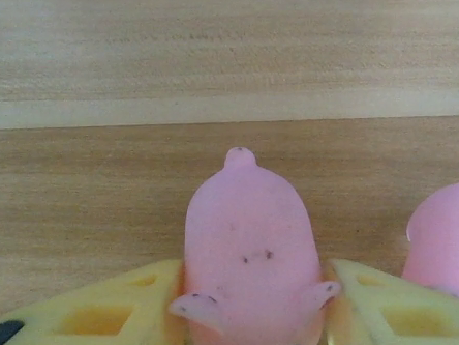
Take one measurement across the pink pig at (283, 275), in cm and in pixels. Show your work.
Physical size ≈ 3.1 cm
Endpoints: (185, 257), (340, 286)
Size in pixels = √((340 − 185)² + (286 − 257)²) = 158 px
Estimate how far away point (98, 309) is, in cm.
7.2
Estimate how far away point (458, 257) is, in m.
0.08
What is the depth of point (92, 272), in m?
0.10
